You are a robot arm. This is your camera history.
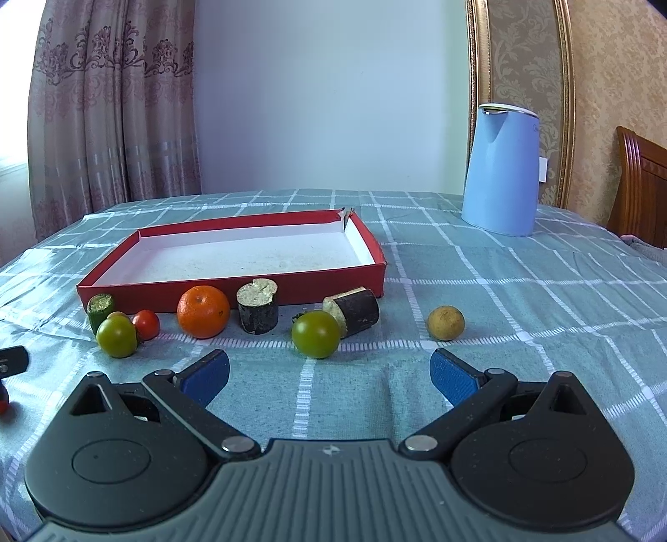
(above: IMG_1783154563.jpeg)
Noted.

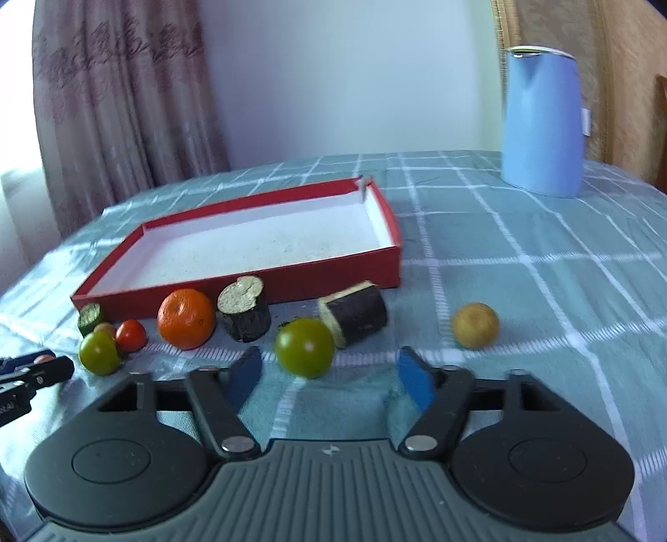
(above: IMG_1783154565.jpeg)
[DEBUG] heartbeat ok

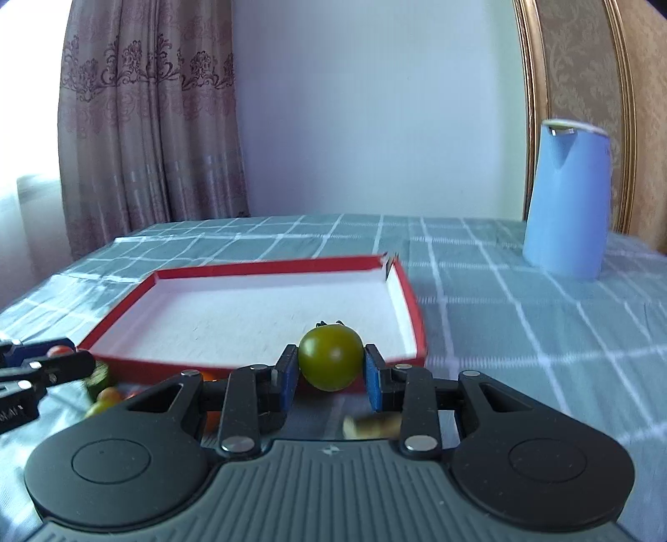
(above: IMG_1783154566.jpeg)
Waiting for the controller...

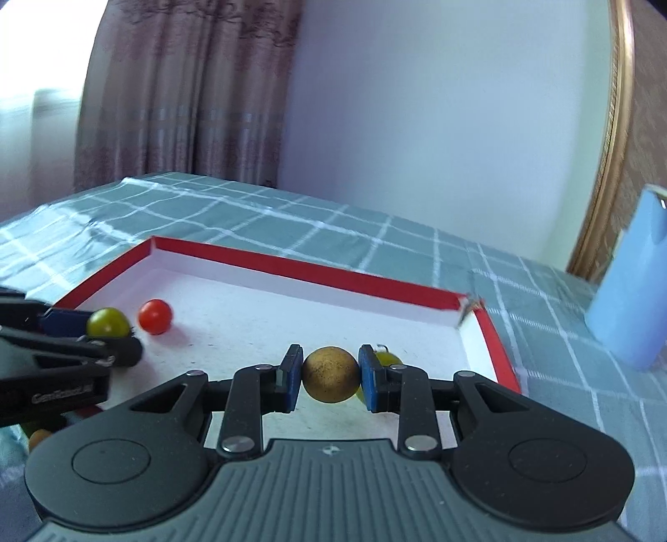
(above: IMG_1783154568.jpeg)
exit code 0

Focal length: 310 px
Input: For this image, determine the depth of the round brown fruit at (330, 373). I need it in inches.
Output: Close to 4.9 inches.
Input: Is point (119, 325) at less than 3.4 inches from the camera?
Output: no
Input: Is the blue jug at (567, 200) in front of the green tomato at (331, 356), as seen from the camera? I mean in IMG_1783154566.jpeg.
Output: no
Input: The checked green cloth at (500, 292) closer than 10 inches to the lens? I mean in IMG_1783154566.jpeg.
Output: no
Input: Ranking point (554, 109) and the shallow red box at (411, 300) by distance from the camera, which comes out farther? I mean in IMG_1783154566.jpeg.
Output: Point (554, 109) is further.
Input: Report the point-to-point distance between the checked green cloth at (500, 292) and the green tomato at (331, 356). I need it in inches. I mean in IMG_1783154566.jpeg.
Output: Just about 12.1 inches.
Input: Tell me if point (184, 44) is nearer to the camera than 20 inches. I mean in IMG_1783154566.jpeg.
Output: no
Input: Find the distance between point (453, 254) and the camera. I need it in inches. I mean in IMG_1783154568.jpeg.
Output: 18.8 inches.
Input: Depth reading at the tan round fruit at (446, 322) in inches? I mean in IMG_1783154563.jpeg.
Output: Approximately 9.0 inches.
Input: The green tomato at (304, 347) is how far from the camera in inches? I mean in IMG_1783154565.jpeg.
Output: Looks like 6.6 inches.
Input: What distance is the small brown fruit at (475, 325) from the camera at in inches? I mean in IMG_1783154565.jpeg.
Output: Depth: 6.6 inches.
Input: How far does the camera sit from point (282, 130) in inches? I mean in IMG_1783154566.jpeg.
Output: 49.2 inches from the camera.
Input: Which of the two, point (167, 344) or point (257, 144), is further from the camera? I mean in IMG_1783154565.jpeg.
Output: Farther: point (257, 144)
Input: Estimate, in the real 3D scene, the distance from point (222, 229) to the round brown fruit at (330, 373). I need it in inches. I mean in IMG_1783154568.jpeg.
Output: Best guess: 13.4 inches.
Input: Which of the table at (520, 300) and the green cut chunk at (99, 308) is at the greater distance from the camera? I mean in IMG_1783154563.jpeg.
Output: The table, I'd say.
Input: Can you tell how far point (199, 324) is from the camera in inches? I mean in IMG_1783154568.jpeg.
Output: Looks like 9.0 inches.
